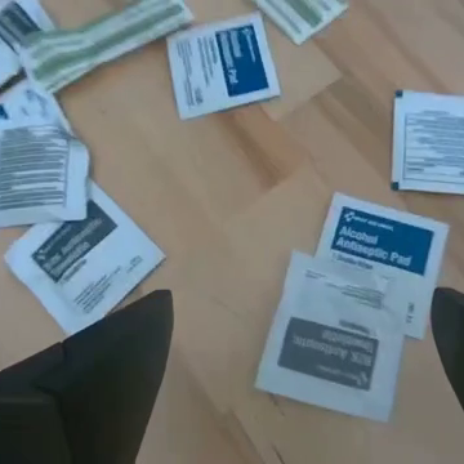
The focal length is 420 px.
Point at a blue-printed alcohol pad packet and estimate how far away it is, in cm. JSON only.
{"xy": [379, 239], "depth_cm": 17.6}
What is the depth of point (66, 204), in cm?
19.0
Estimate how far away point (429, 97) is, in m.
0.19
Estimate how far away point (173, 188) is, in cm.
19.1
